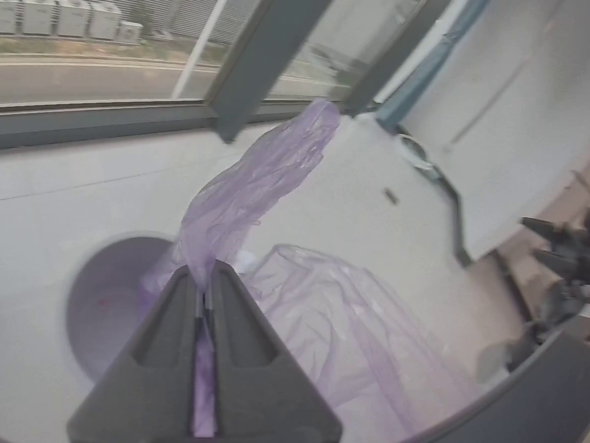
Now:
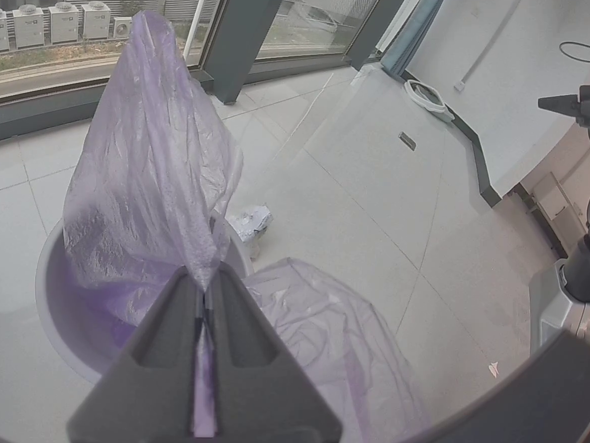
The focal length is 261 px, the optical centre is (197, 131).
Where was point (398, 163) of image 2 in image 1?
[378, 216]
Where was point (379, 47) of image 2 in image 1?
[377, 99]
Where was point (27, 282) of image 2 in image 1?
[22, 293]
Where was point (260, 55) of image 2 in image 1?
[268, 96]
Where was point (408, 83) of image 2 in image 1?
[399, 137]
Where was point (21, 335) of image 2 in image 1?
[12, 342]
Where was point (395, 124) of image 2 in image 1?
[380, 177]
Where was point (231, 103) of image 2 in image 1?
[230, 142]
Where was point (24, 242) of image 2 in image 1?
[22, 254]
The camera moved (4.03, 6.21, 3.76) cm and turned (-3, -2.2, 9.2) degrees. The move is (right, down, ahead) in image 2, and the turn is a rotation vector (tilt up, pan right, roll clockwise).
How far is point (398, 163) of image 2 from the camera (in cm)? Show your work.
Match in image 1: (378, 216)
Lens distortion: too large to triangulate
Estimated depth: about 101.5 cm
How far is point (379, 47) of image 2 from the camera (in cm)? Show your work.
Match in image 1: (377, 99)
Lens distortion: too large to triangulate
Estimated depth: about 210.5 cm
